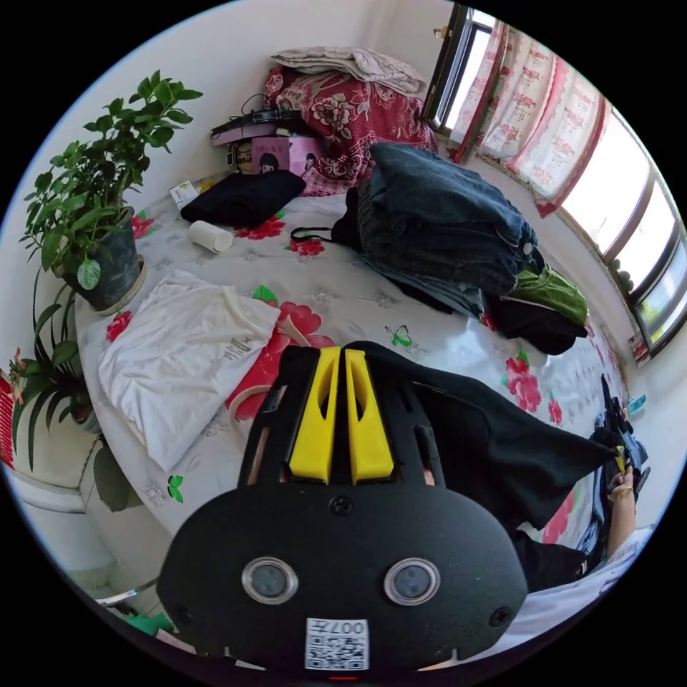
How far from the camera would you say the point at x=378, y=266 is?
39.1 centimetres
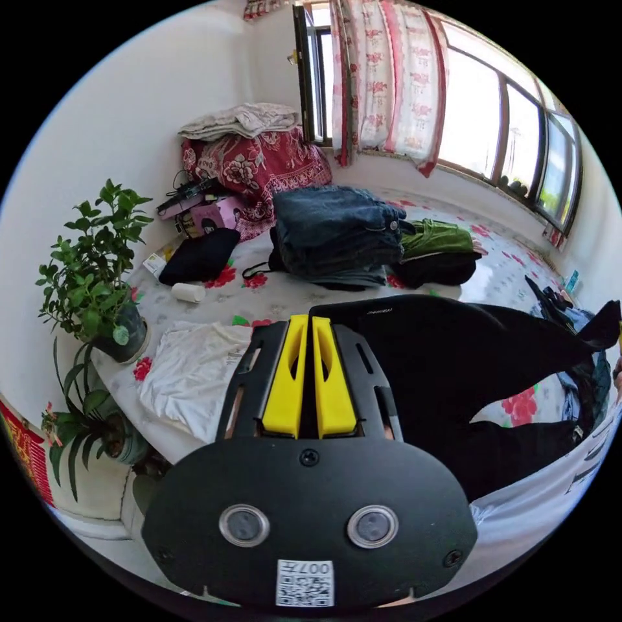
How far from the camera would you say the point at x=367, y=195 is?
40.9 centimetres
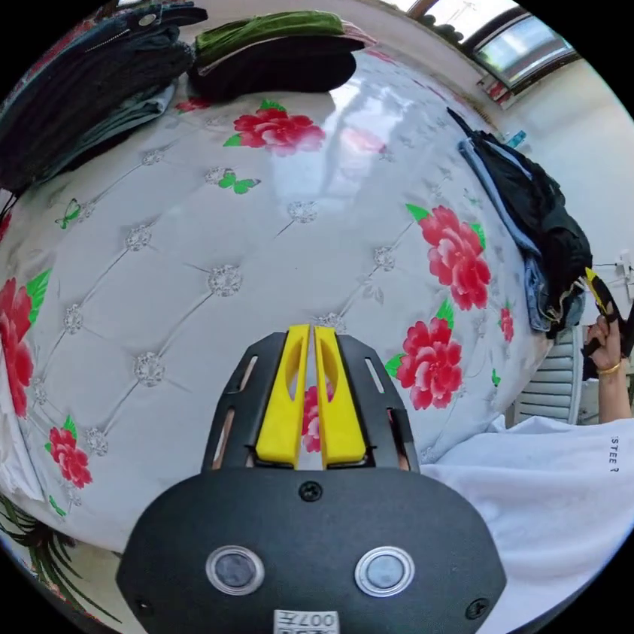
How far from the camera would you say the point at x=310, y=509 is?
4.0 centimetres
